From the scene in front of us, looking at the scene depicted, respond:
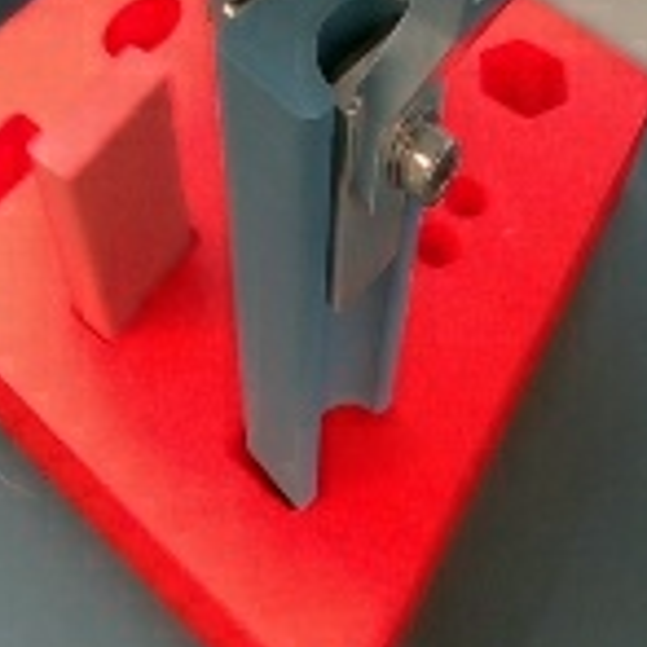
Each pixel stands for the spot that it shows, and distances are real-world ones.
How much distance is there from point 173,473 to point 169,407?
0.65 inches

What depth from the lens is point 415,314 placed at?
0.215 m

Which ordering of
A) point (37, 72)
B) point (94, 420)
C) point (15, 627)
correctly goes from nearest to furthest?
point (94, 420)
point (15, 627)
point (37, 72)

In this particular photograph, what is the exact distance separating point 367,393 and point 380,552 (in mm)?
32

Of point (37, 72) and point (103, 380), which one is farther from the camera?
point (37, 72)

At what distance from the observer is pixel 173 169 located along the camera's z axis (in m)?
0.203

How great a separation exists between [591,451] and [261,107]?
0.595ft

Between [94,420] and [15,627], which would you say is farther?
[15,627]

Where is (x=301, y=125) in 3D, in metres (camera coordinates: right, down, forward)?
(-0.004, -0.025, 0.115)

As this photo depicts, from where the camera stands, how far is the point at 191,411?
19.5 cm

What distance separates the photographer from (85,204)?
0.577ft

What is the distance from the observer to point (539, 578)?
0.229 metres

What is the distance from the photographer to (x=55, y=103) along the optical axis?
0.843ft

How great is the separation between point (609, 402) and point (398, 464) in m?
0.112

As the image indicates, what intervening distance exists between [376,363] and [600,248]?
15.6cm

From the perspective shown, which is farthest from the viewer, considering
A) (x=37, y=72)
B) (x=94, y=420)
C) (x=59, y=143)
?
(x=37, y=72)

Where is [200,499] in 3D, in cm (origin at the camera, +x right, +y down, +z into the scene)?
(-3.3, 3.6, 18.3)

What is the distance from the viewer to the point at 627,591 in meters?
0.227

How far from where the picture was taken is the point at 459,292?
219mm

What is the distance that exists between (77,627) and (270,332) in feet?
0.383

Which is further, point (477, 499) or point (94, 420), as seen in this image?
point (477, 499)

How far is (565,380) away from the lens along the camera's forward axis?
0.266 meters

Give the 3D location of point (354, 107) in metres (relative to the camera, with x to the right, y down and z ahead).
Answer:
(0.005, -0.027, 0.118)
